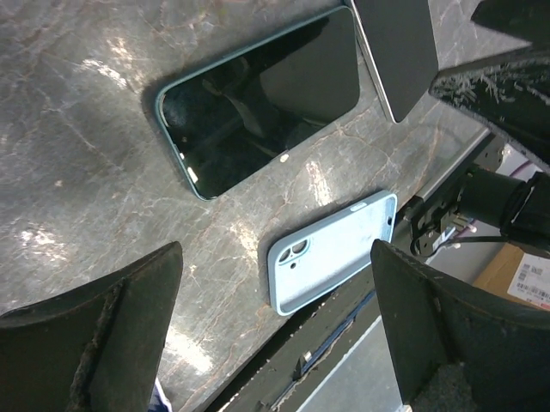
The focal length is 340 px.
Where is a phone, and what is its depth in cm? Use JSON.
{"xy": [228, 118], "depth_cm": 18.9}
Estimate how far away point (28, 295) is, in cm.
16.8
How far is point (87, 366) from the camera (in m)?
0.077
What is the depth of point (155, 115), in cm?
17.3
